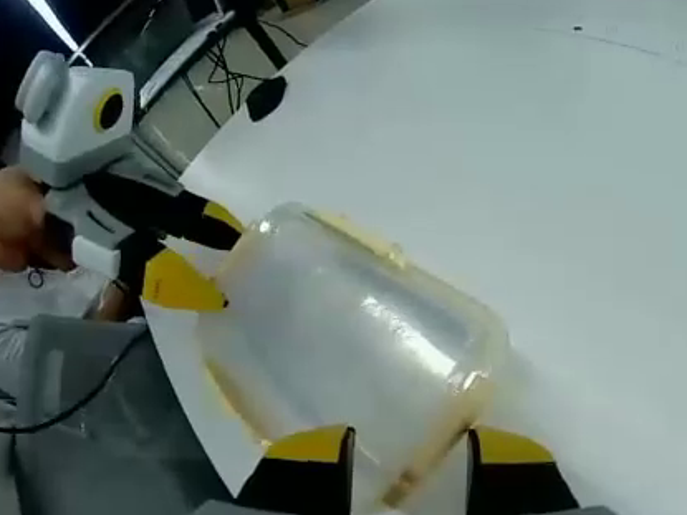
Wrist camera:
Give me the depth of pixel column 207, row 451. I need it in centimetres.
~25.1 cm
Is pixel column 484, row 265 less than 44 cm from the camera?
yes
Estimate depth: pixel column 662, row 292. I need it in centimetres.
~13.8 cm
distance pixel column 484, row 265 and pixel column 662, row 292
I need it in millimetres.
~119 mm
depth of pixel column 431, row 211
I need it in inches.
~10.0 in
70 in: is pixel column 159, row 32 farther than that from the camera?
yes
